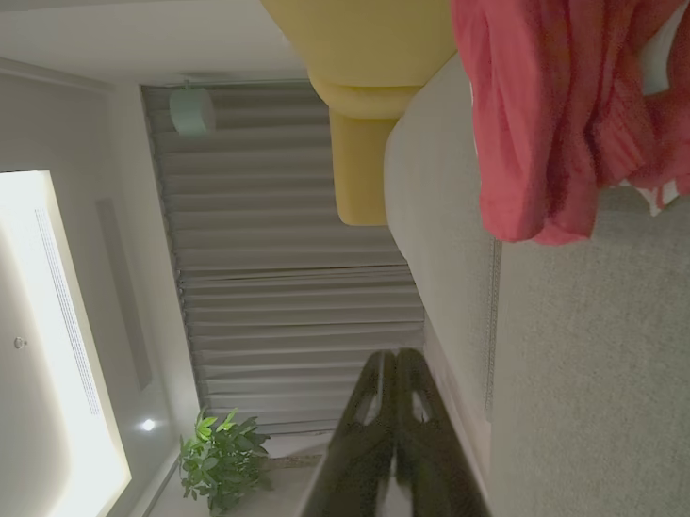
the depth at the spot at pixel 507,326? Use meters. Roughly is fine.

0.4 metres

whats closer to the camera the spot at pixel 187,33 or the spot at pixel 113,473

the spot at pixel 187,33

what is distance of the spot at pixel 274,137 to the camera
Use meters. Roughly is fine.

3.8 metres

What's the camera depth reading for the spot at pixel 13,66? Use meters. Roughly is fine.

2.6 metres

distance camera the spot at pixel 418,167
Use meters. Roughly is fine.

1.1 metres

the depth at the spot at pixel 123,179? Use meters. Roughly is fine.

3.8 metres

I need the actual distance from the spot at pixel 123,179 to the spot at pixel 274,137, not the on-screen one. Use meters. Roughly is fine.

1.2 metres

